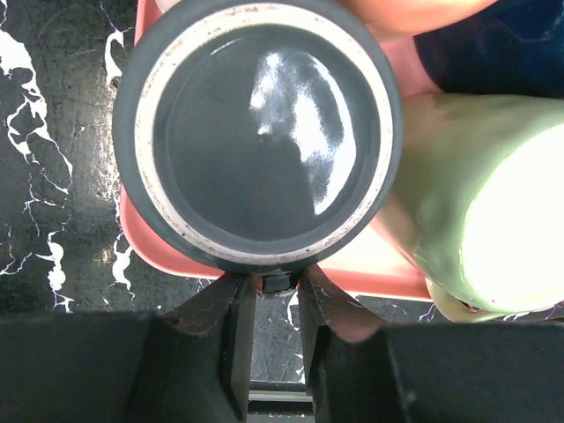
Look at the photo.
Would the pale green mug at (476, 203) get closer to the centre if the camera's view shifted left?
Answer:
No.
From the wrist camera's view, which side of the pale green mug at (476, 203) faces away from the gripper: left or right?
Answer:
Right.
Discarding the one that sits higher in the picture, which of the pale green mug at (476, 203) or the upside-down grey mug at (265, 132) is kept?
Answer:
The pale green mug.
